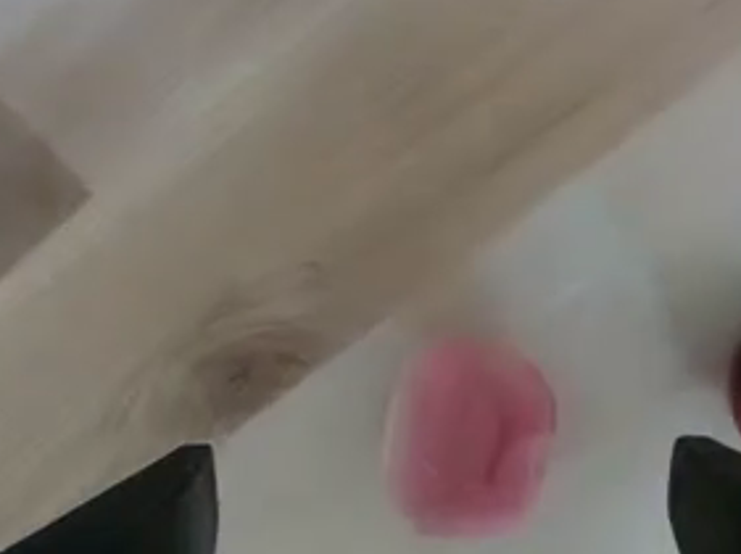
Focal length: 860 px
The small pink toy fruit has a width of 26mm.
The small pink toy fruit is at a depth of 137mm.
